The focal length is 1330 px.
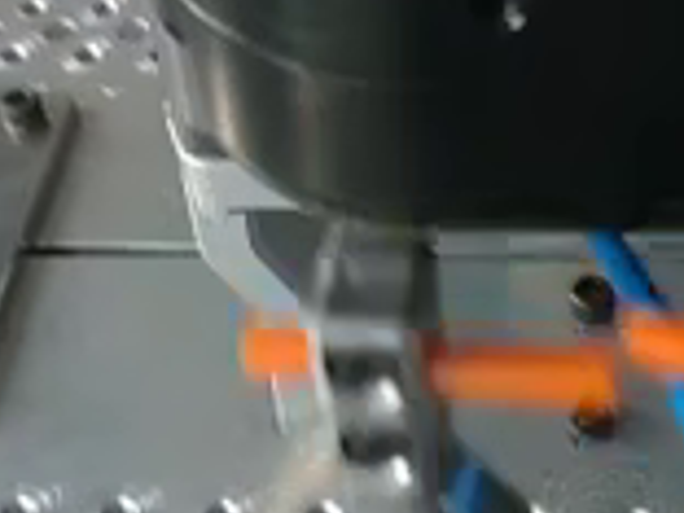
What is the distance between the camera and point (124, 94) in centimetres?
35.2

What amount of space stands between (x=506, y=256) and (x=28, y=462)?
110mm

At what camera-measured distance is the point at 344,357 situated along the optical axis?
0.071 metres

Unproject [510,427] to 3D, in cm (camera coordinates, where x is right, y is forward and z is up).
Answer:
(3.4, 26.5, -3.4)

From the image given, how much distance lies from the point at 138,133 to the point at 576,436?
0.465ft

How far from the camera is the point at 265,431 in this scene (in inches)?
10.73

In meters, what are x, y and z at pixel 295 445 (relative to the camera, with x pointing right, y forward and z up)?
(-0.009, 0.269, -0.038)

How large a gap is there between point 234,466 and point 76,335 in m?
0.053

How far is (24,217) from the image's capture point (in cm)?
31.9

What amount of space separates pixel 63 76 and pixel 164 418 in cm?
11.9

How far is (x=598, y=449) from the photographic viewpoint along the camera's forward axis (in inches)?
10.17

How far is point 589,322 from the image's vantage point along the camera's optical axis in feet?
0.919

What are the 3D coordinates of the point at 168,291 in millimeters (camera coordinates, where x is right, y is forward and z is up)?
(-38, 303, -8)

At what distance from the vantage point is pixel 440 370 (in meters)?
0.072

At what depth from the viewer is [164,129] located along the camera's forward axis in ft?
1.118

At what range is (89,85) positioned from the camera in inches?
14.02
